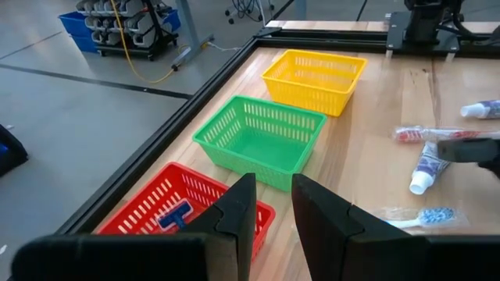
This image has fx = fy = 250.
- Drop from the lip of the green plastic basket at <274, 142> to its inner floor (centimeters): 5.5
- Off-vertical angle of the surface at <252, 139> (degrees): 88
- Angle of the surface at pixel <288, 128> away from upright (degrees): 14
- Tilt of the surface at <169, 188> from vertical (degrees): 18
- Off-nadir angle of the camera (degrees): 47
